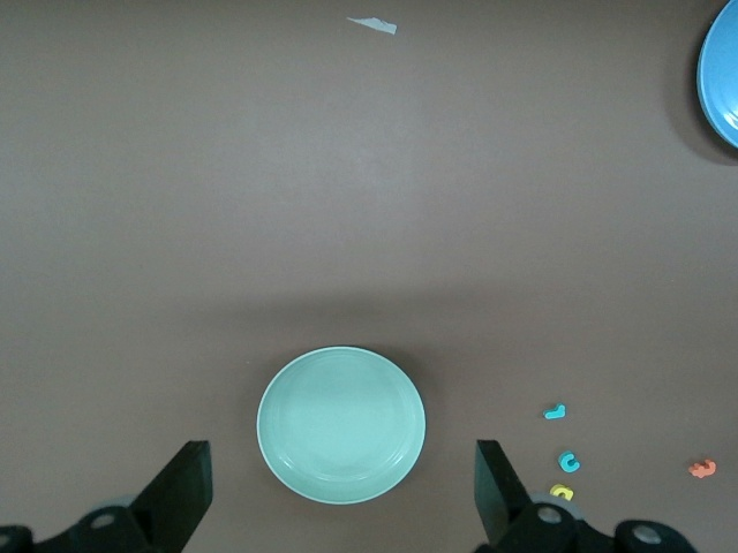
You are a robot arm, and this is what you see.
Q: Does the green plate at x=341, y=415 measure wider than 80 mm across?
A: Yep.
